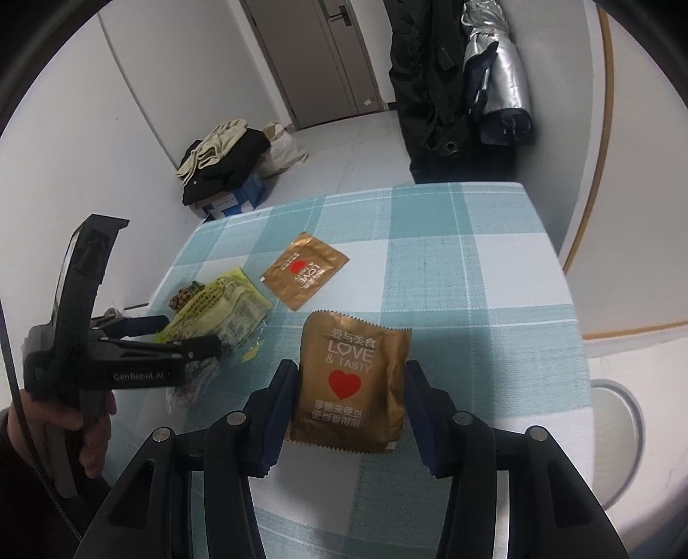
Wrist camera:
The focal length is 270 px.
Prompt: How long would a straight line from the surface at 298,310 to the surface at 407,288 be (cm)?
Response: 8 centimeters

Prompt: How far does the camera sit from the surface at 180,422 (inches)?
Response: 6 inches

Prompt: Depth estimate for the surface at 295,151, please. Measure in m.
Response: 1.25 meters

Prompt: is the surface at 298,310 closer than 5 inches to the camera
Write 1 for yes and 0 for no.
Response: 0

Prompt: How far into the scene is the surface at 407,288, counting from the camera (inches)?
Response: 7 inches

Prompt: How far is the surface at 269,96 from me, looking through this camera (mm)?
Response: 1668 millimeters

